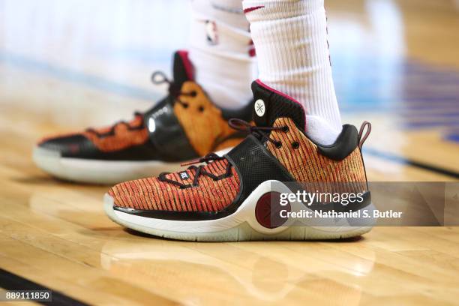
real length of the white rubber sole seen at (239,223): 0.3 m
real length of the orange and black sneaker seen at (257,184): 0.3 m
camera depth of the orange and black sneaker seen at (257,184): 1.5 m
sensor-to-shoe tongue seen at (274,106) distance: 1.5 m
